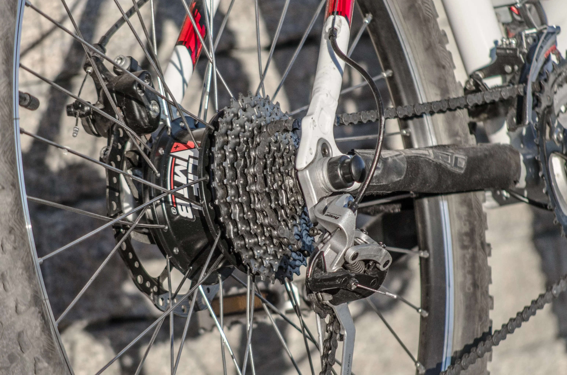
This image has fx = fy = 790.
**Question:** From this vantage point, how far off is the black hub shell at (178, 211), in centimeters?
**Answer:** 55.5 centimetres

**Question:** From this vantage point, how far off is the derailleur cable at (380, 114), in centimeters?
**Answer:** 51.0 centimetres

**Question:** From this vantage point, how far off is the bicycle chain at (435, 105), in centimeters?
**Answer:** 64.3 centimetres

**Question:** From this vantage point, how far off is point (7, 5), in centimeters?
**Answer:** 43.6 centimetres

**Question:** From this vantage point, how far off is point (322, 222), in centimeters?
**Answer:** 48.6 centimetres

